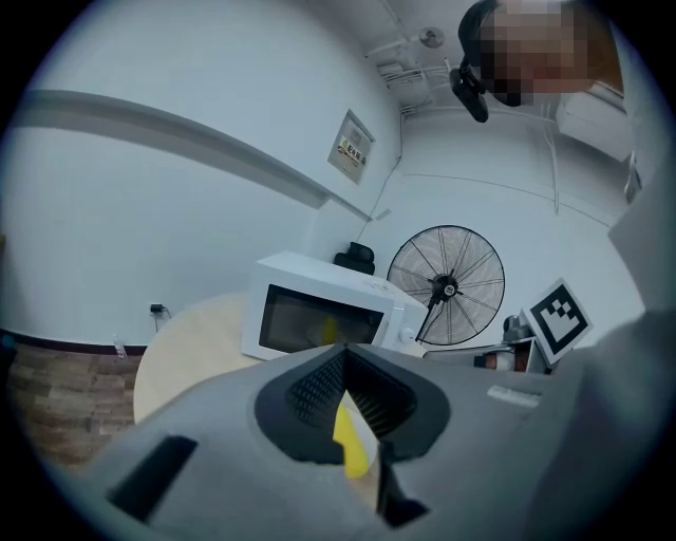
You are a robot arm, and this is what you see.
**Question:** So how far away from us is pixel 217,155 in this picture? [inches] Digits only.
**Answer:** 27.1

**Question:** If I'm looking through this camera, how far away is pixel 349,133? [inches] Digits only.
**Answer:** 46.0

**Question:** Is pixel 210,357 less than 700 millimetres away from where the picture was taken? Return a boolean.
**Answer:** True

